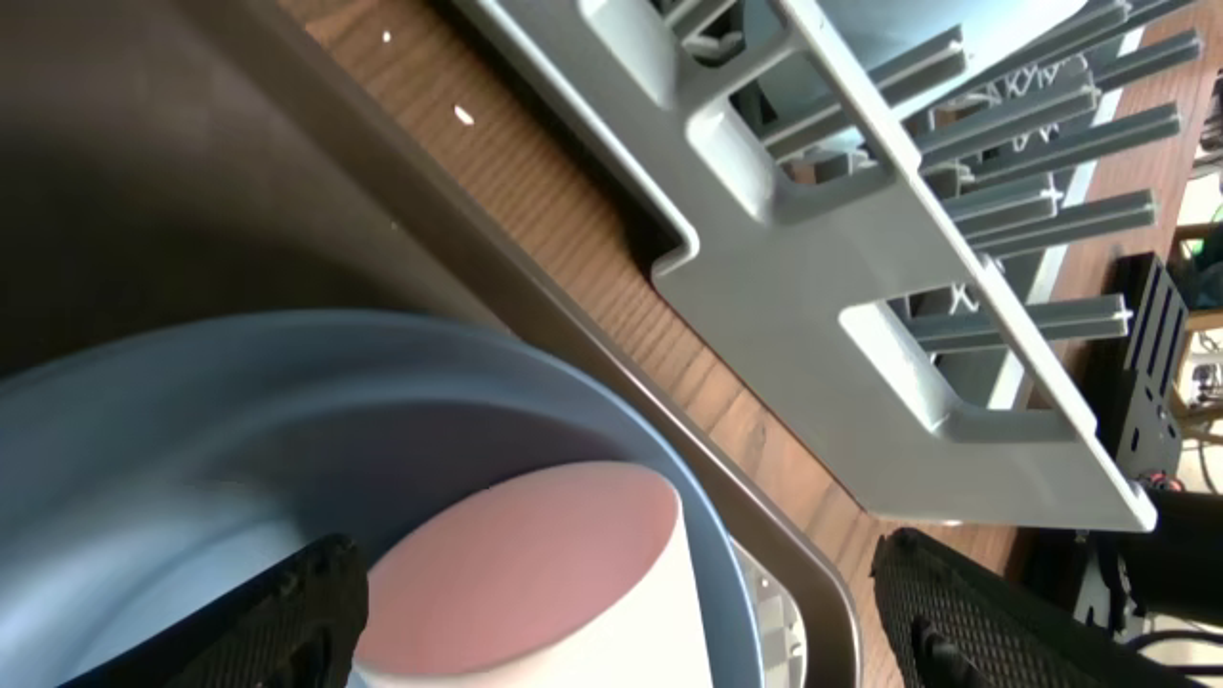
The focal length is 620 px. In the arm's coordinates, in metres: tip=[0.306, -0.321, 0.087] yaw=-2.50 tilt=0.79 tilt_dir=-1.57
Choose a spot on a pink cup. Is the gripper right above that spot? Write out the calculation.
Pink cup: pixel (526, 562)
Where the gripper would land: (468, 514)
Gap right in the image: about 0.005 m
Gap up in the image: about -0.008 m
Image right, in the arm's axes = (cos(yaw), sin(yaw)) = (cos(-2.50), sin(-2.50)) = (-0.801, -0.598)
Image up, in the arm's axes = (-sin(yaw), cos(yaw)) = (0.598, -0.801)
Move = gap right * image right + gap up * image up = 0.005 * (-0.801, -0.598) + (-0.008) * (0.598, -0.801) = (-0.009, 0.003) m
Goal = tip + move = (0.306, -0.321) + (-0.009, 0.003) = (0.297, -0.318) m
Distance to move = sqrt((-0.009)^2 + 0.003^2) = 0.009 m
Lined up (within 0.02 m)? 0.009 < 0.02, so yes
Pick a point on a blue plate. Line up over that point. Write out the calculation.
Blue plate: pixel (193, 440)
Where the gripper would land: (468, 514)
Gap right in the image: about -0.059 m
Gap up in the image: about 0.018 m
Image right, in the arm's axes = (cos(yaw), sin(yaw)) = (cos(-2.50), sin(-2.50)) = (-0.801, -0.598)
Image up, in the arm's axes = (-sin(yaw), cos(yaw)) = (0.598, -0.801)
Move = gap right * image right + gap up * image up = -0.059 * (-0.801, -0.598) + 0.018 * (0.598, -0.801) = (0.058, 0.021) m
Goal = tip + move = (0.306, -0.321) + (0.058, 0.021) = (0.364, -0.300) m
Distance to move = sqrt(0.058^2 + 0.021^2) = 0.062 m
Lined up before the move (within 0.02 m)? 0.062 >= 0.02, so no
